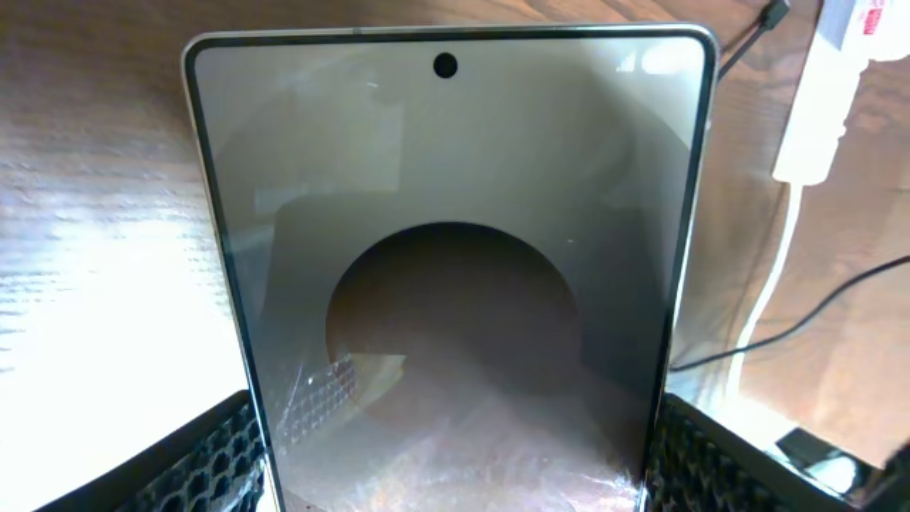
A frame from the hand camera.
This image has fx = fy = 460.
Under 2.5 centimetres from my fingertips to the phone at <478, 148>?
No
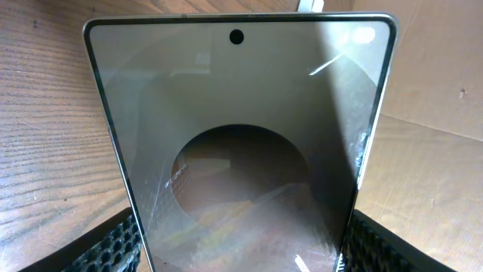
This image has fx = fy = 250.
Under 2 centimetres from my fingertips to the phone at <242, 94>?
No
